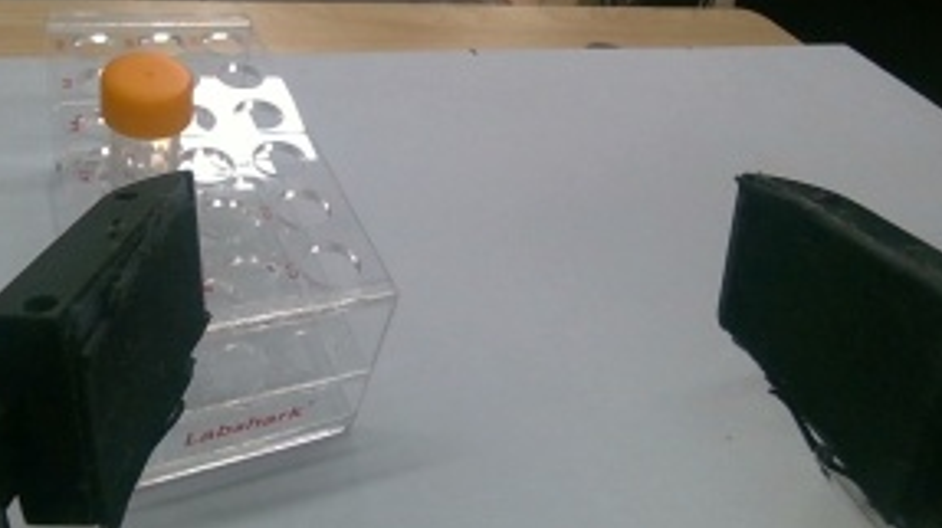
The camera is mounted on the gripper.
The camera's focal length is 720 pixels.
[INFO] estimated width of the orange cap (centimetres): 1.9
